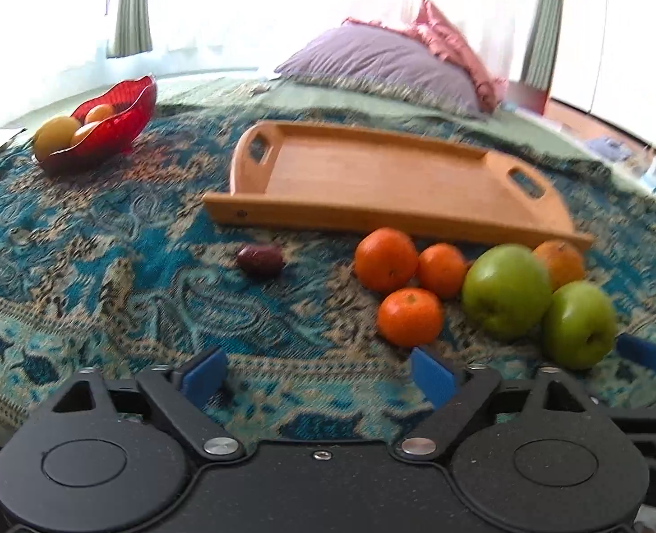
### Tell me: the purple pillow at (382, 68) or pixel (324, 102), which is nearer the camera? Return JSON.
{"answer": "pixel (324, 102)"}

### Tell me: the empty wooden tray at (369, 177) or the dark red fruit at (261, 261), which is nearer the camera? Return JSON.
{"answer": "dark red fruit"}

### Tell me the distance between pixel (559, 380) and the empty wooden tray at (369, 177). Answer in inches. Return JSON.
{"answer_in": 11.8}

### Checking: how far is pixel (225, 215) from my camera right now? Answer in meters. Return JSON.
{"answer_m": 0.252}

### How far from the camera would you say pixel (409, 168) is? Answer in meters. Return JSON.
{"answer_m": 0.384}

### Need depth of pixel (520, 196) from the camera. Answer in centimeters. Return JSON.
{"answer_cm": 36.0}

